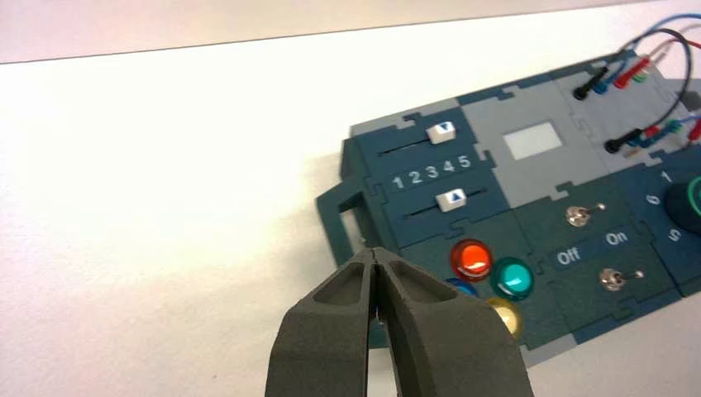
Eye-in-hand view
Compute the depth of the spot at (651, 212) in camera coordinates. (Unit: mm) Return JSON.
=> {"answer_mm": 296}
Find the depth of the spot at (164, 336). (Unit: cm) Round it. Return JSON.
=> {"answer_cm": 32}
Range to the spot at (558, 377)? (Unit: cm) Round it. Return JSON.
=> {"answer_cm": 33}
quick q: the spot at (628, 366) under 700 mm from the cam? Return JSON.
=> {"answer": true}
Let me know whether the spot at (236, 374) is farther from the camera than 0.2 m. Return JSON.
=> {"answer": true}
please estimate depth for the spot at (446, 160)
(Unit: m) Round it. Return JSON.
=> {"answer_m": 0.29}
